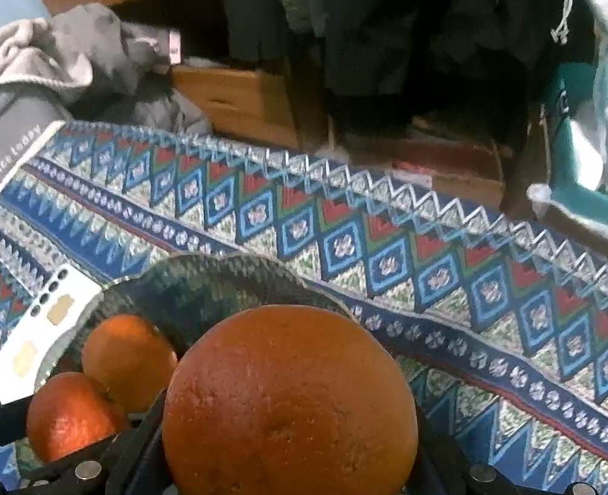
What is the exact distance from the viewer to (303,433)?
0.223 feet

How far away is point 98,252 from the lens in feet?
1.016

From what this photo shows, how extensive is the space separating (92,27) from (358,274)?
28.01 inches

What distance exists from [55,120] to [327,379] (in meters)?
0.567

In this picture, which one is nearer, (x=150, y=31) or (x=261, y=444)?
(x=261, y=444)

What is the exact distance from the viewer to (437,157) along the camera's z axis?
0.635 meters

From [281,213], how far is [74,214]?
0.230m

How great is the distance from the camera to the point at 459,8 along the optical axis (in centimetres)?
37.5

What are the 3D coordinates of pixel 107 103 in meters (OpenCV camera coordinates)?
(-0.399, -0.316, 0.665)

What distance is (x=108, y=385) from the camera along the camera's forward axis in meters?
0.186

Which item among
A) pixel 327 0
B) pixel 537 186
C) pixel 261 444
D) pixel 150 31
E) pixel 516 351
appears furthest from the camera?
pixel 150 31

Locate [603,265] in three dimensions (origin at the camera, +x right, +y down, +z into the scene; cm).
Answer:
(20.7, 0.3, 19.8)

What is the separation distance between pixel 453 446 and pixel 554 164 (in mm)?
373

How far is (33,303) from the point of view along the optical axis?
281 millimetres

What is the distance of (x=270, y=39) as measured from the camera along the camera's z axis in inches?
18.79

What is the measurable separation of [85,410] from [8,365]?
0.748ft

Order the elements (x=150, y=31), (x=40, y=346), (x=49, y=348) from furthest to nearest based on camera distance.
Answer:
(x=150, y=31), (x=40, y=346), (x=49, y=348)

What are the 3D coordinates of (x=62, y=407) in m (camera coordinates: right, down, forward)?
(-0.091, 0.057, 0.111)

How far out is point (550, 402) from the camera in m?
0.169

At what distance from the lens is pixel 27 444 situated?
0.557ft

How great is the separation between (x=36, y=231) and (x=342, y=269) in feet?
1.107

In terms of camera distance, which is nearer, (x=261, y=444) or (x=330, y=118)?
(x=261, y=444)
